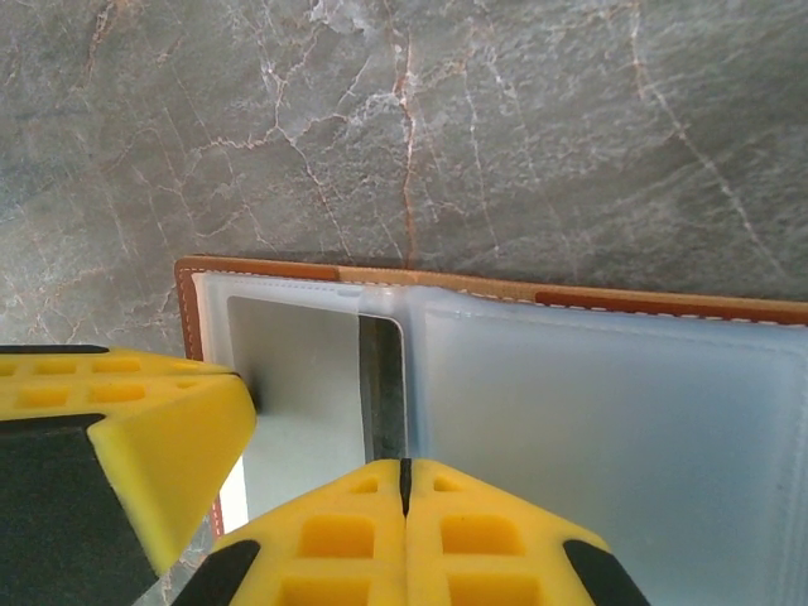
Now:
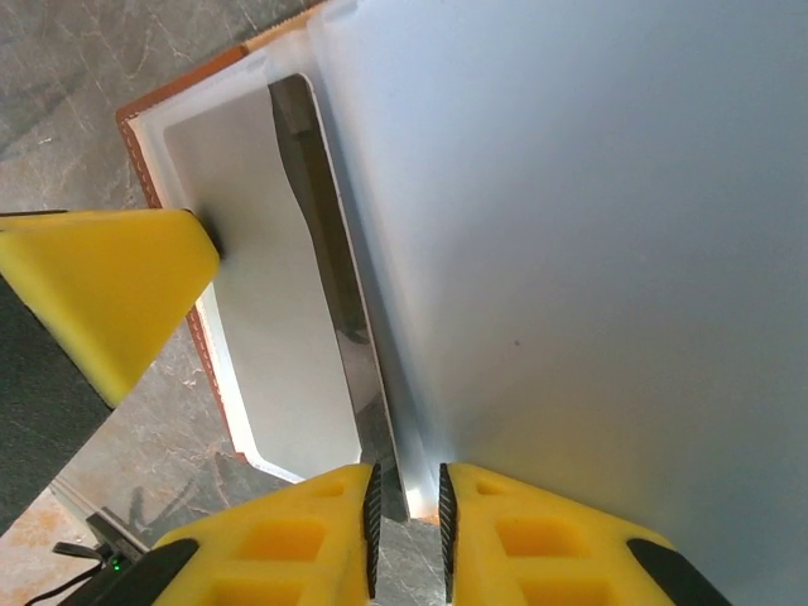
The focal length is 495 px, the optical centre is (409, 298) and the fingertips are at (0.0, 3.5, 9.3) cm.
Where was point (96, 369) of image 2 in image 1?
[154, 543]
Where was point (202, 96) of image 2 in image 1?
[282, 290]
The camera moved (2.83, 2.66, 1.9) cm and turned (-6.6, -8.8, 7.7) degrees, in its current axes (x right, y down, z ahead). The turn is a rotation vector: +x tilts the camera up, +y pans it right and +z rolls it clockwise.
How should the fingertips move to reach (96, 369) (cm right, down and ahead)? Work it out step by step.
Match in image 1: (154, 543)
Lens distortion: small
Corrected for the turn = (154, 543) rotated by (6.6, 8.8, -7.7) degrees = (280, 487)
Parallax in x = 280 - 96 = 184 px
Pixels from centre = 280 - 409 = -129 px
Depth = (focal length * move right - pixels from centre * move ahead) / parallax = (495 * 2.83 - (-129) * 1.9) / 184 = (1400.85 - (-245.1)) / 184 = 1645.95 / 184 = 8.9 cm
Right of the camera = (x - centre x) * depth / focal length = (96 - 409) * 8.9 / 495 = -5.6 cm
Down from the camera = (y - centre y) * depth / focal length = (369 - 298) * 8.9 / 495 = 1.3 cm
Offset = (right, down, depth) - fingertips = (-5.6, 1.3, 8.9) - (0.0, 3.5, 9.3) = (-5.6, -2.2, -0.4) cm
Between the fingers? no
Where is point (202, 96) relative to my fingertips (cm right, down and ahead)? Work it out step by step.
Match in image 1: (282, 290)
Lens distortion: small
Corrected for the turn = (282, 290) rotated by (6.6, 8.8, -7.7) degrees = (356, 245)
Parallax in x = 356 - 202 = 154 px
Pixels from centre = 356 - 409 = -53 px
Depth = (focal length * move right - pixels from centre * move ahead) / parallax = (495 * 2.83 - (-53) * 1.9) / 154 = (1400.85 - (-100.7)) / 154 = 1501.55 / 154 = 9.8 cm
Right of the camera = (x - centre x) * depth / focal length = (202 - 409) * 9.8 / 495 = -4.1 cm
Down from the camera = (y - centre y) * depth / focal length = (96 - 298) * 9.8 / 495 = -4.0 cm
Offset = (right, down, depth) - fingertips = (-4.1, -4.0, 9.8) - (0.0, 3.5, 9.3) = (-4.1, -7.5, 0.5) cm
Between the fingers? no
